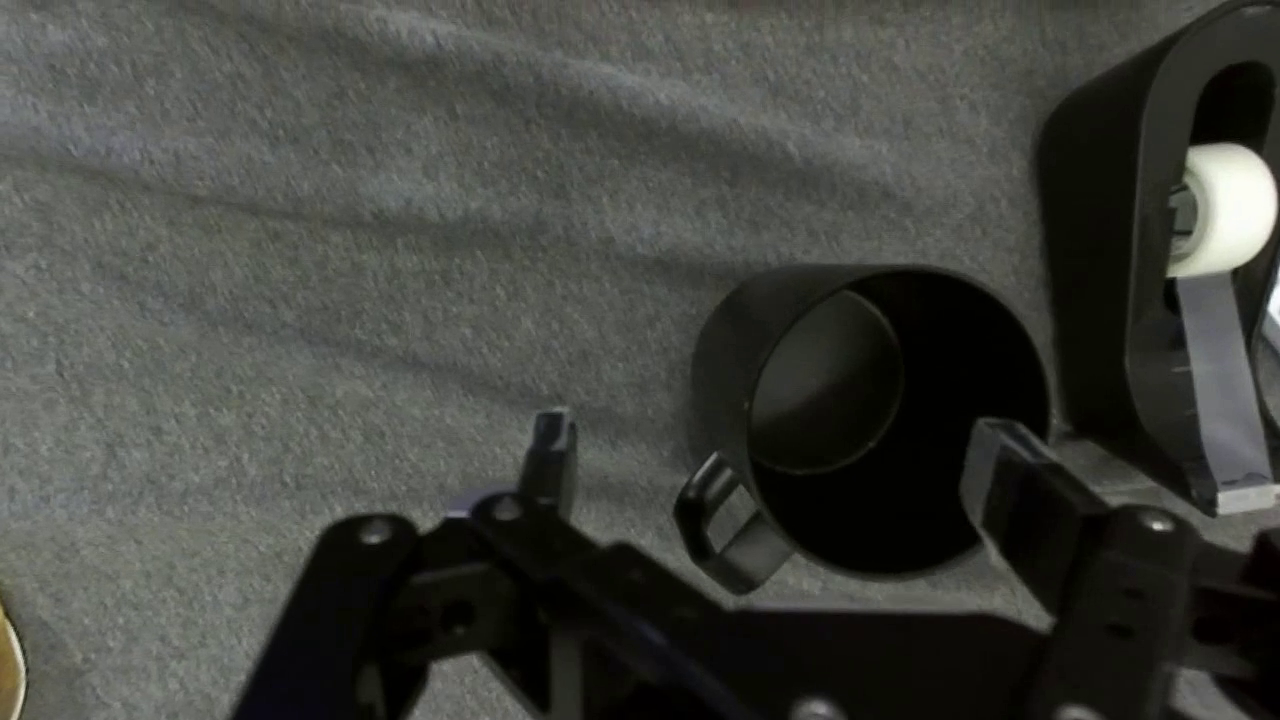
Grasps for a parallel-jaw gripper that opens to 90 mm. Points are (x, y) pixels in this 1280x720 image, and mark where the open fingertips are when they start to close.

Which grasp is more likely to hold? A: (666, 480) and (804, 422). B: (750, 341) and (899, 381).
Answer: A

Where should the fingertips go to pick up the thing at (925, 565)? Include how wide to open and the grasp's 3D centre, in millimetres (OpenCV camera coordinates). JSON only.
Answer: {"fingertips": [[697, 421], [970, 490]], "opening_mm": 90, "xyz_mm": [60, 28, 224]}

